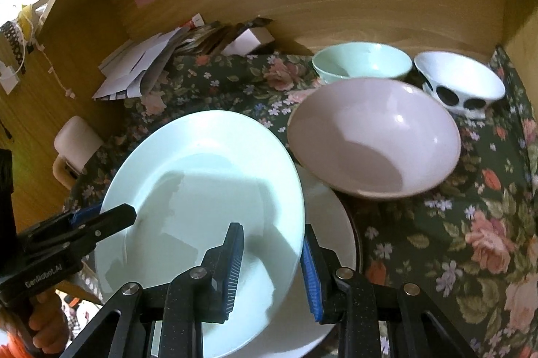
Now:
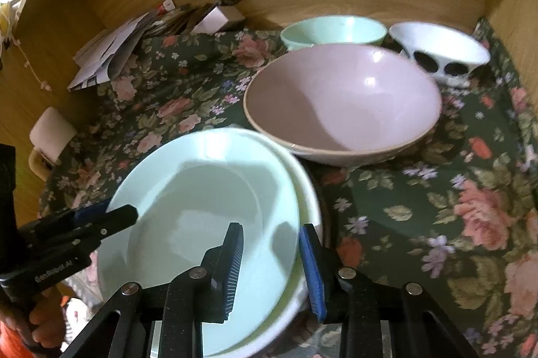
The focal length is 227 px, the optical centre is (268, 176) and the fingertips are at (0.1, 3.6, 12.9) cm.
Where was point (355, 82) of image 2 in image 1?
[385, 117]
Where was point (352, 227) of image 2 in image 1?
[379, 252]
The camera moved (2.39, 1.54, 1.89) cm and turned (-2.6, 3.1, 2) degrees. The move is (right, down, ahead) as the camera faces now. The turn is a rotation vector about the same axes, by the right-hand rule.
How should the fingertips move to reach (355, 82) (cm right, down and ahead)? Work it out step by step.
Same point in image 1: (385, 117)
Lens distortion: too large to triangulate
Depth ≈ 20.3 cm
Right of the camera ≈ 8.8 cm
Down from the camera ≈ -9.6 cm
Offset = (right, down, depth) - fingertips = (8.8, -9.6, 20.3) - (0.1, 3.6, 12.9) = (8.7, -13.2, 7.4) cm
Between the fingers? no
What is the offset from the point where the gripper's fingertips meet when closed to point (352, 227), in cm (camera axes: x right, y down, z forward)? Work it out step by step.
Same point in image 1: (379, 252)
Lens distortion: too large to triangulate
Depth ≈ 14.4 cm
Right of the camera ≈ 5.7 cm
Down from the camera ≈ 3.5 cm
Offset = (right, down, depth) - fingertips = (5.7, 3.5, 14.4) - (0.1, 3.6, 12.9) = (5.6, -0.1, 1.5) cm
Between the fingers? no
